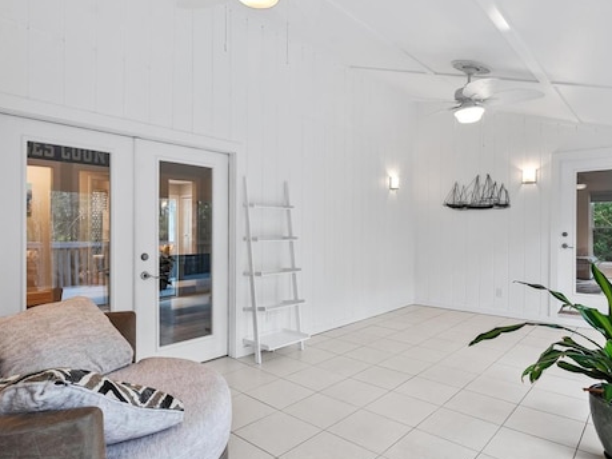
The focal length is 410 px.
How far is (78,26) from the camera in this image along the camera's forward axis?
2.90 metres

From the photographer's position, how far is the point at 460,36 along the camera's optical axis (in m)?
3.25

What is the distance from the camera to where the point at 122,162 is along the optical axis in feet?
10.7

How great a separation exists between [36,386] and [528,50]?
349 centimetres

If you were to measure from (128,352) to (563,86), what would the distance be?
401cm

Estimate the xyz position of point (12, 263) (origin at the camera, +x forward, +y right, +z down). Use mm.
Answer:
(2720, -1919, 222)

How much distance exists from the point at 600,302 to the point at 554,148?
201 centimetres

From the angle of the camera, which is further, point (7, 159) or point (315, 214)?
point (315, 214)

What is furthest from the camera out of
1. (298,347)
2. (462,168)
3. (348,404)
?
(462,168)

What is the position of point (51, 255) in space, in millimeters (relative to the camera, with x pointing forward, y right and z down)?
(2927, -1795, 183)

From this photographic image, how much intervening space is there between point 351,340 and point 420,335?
2.81 feet

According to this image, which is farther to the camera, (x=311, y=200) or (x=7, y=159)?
(x=311, y=200)

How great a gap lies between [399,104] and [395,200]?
144 centimetres

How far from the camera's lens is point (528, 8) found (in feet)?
7.97

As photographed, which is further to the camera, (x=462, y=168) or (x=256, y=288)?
(x=462, y=168)

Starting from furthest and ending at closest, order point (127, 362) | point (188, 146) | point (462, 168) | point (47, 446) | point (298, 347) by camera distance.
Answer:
point (462, 168) → point (298, 347) → point (188, 146) → point (127, 362) → point (47, 446)

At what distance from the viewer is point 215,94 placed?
3788mm

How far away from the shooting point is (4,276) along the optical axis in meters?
2.68

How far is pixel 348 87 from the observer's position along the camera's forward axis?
5.24 m

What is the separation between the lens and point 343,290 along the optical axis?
5.22m

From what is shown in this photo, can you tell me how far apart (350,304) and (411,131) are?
2.96 metres

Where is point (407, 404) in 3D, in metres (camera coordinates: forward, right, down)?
(2.93, 0.73, 1.25)

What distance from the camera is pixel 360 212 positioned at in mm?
5489
